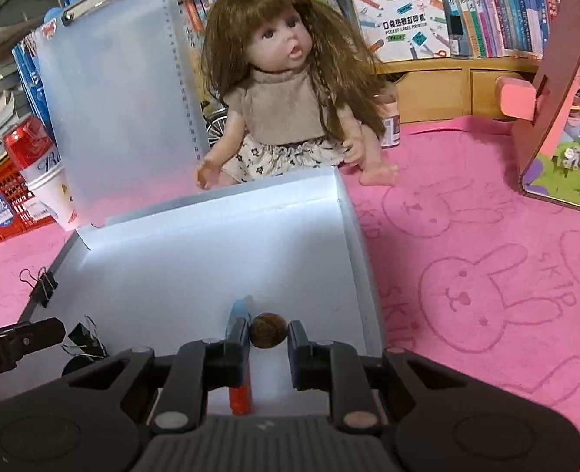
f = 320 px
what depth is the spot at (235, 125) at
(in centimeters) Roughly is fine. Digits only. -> 34
